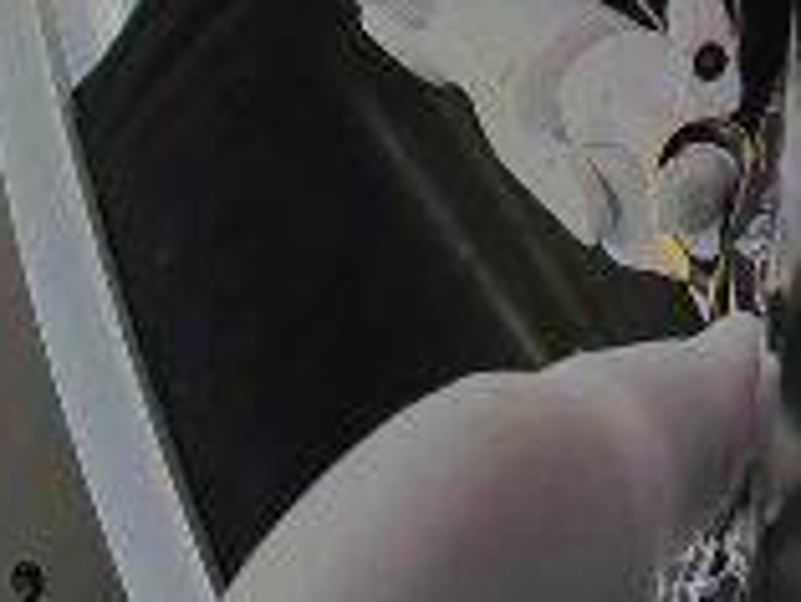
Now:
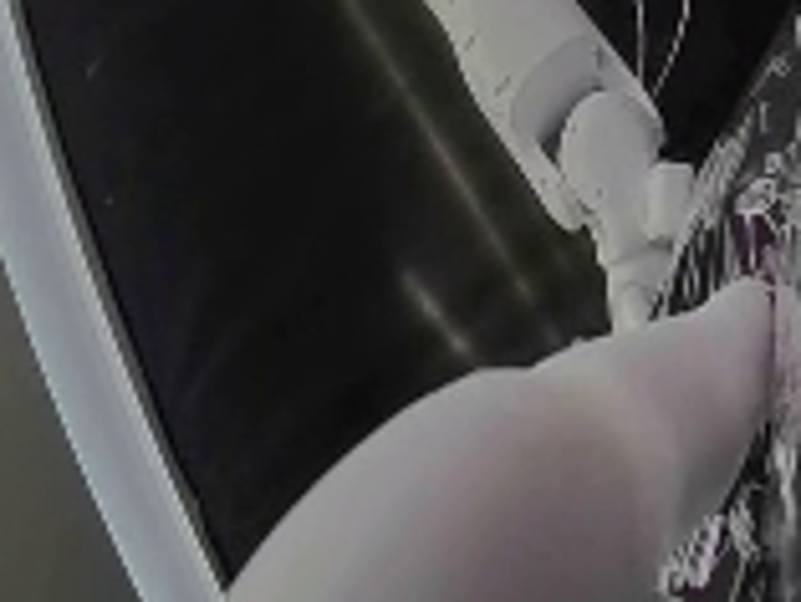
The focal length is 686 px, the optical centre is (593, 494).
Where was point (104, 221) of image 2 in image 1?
[177, 408]
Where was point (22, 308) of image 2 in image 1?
[94, 492]
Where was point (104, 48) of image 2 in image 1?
[174, 235]
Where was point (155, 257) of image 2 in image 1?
[228, 444]
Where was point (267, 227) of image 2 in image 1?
[339, 411]
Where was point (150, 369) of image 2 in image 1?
[224, 557]
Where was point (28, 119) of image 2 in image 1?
[101, 305]
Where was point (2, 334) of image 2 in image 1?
[72, 517]
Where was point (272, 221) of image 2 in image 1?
[344, 406]
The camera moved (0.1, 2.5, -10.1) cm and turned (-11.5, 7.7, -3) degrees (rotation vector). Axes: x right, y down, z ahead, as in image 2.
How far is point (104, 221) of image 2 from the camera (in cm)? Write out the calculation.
In image 1: (177, 408)
Lens distortion: too large to triangulate
Estimated depth ≈ 147.6 cm
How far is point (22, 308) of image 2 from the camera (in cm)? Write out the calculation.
In image 1: (94, 492)
Lens distortion: too large to triangulate
Estimated depth ≈ 128.2 cm
